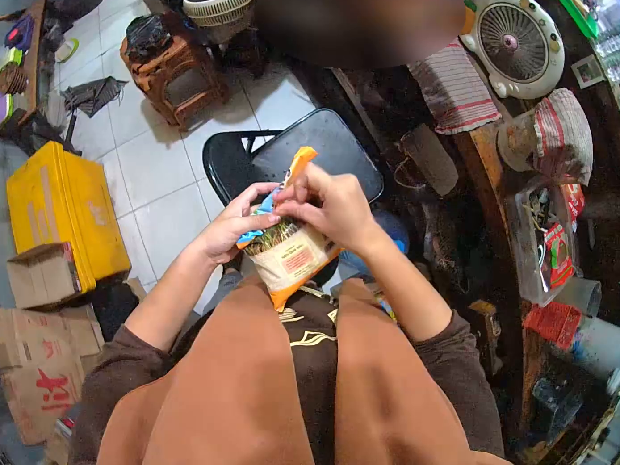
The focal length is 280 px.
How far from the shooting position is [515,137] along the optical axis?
442mm

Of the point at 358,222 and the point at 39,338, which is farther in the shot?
the point at 39,338

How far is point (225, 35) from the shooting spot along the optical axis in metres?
0.806

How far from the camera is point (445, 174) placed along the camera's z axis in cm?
82.1

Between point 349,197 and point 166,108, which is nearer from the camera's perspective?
point 349,197

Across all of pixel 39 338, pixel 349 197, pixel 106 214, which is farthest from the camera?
pixel 106 214

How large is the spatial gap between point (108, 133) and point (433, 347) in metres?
1.841

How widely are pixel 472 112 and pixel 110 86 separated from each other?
191.9 centimetres

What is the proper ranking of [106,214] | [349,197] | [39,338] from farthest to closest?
[106,214]
[39,338]
[349,197]

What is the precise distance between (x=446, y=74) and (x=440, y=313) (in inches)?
20.34

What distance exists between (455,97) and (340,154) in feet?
1.667

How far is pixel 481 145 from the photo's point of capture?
51.3 centimetres

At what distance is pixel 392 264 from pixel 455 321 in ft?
0.461

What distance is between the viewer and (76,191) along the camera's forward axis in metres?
0.918

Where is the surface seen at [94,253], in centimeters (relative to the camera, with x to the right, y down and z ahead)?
(-95.2, 9.5, 94.6)

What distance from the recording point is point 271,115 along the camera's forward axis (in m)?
1.384

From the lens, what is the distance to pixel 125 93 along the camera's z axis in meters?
1.254

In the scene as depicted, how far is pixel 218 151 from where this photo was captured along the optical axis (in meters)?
0.609

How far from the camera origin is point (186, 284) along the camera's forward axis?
1.041 feet

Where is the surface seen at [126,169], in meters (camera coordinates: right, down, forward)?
(-1.041, -0.372, 1.293)

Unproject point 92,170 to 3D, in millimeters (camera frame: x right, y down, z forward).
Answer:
(-1119, -338, 1077)

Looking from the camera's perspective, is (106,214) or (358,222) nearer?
(358,222)

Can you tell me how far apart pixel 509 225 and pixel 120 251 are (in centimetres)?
161.2
